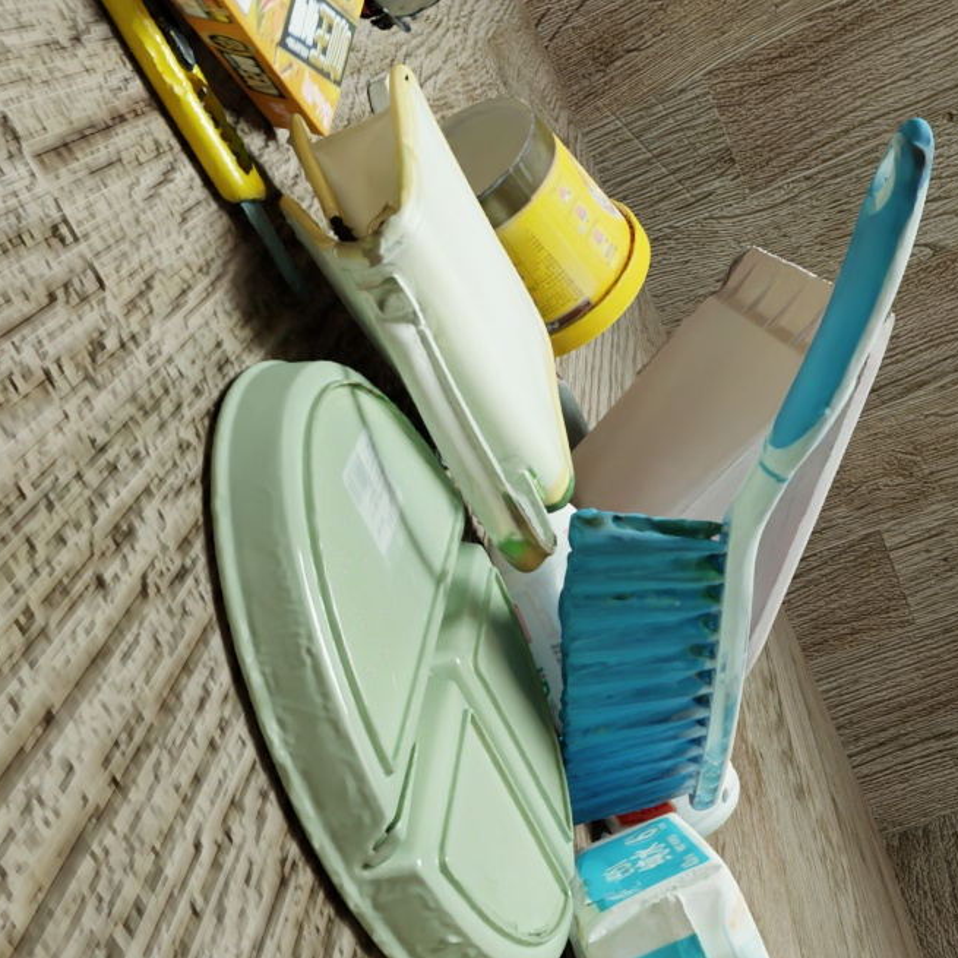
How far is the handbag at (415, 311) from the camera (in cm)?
52.0
